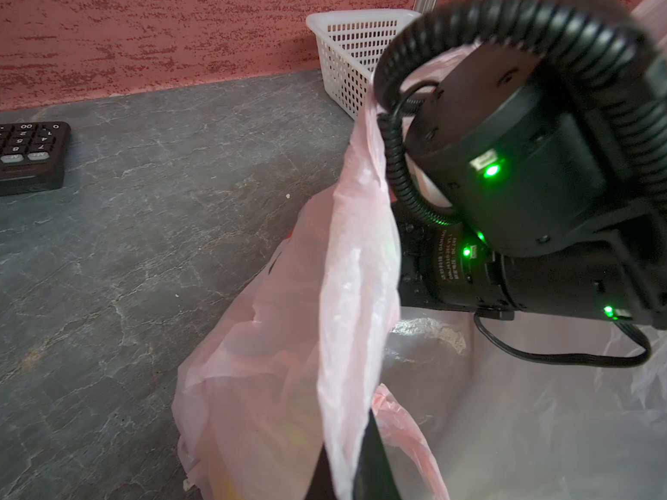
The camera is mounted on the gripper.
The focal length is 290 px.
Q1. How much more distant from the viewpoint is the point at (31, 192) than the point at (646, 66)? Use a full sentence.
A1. Taking the point at (646, 66) as the reference, the point at (31, 192) is farther away by 28.3 cm.

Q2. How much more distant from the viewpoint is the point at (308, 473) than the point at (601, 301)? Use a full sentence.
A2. Taking the point at (601, 301) as the reference, the point at (308, 473) is farther away by 3.3 cm.

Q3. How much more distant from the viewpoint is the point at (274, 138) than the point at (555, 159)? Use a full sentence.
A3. Taking the point at (555, 159) as the reference, the point at (274, 138) is farther away by 37.1 cm.

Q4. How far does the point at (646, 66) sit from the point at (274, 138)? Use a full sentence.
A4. Taking depth into account, the point at (274, 138) and the point at (646, 66) are 44.2 cm apart.

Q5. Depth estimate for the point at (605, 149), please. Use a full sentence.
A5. Along the camera's viewing axis, the point at (605, 149) is 7.8 cm out.

